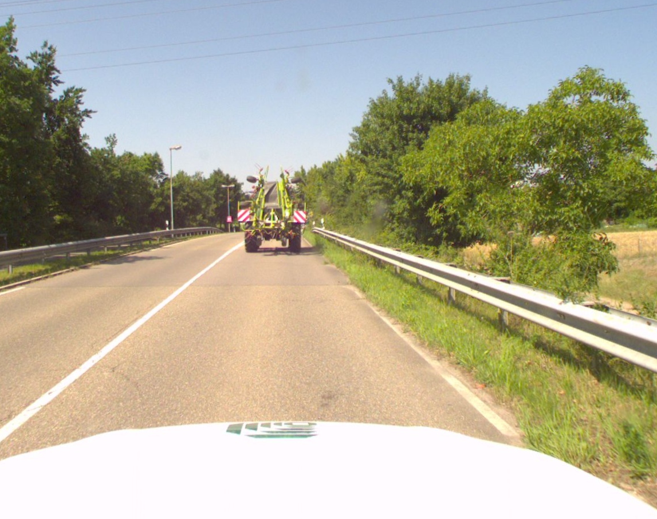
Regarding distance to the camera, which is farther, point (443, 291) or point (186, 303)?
point (443, 291)

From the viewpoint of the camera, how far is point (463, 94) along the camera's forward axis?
2078cm

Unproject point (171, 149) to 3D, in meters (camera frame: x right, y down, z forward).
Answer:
(-10.86, -7.45, 36.57)

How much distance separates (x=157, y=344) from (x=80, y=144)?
89.3ft

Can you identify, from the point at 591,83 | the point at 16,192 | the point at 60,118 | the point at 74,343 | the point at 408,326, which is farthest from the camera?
the point at 60,118

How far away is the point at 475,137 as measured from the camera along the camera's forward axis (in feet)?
42.1

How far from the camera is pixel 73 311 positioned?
864cm

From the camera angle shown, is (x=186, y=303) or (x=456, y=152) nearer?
(x=186, y=303)

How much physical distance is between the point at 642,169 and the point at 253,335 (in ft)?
35.3

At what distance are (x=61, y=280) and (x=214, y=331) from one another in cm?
751

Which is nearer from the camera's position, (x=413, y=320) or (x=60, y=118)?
(x=413, y=320)

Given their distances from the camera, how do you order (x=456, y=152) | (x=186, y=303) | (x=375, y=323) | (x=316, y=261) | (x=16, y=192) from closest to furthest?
(x=375, y=323), (x=186, y=303), (x=456, y=152), (x=316, y=261), (x=16, y=192)

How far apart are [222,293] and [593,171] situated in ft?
29.3

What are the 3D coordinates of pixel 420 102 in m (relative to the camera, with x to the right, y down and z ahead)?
(3.26, -5.73, 20.56)

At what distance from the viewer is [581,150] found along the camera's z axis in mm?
15874

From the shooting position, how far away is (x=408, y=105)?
20578 millimetres

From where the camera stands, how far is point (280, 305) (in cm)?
952

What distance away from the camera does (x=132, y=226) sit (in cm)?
4314

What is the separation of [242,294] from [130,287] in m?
2.73

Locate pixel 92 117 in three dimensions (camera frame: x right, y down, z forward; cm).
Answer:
(-1408, -827, 3098)

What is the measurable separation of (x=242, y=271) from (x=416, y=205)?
658 centimetres

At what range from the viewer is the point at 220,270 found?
50.3 feet

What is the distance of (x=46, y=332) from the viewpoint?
714 cm
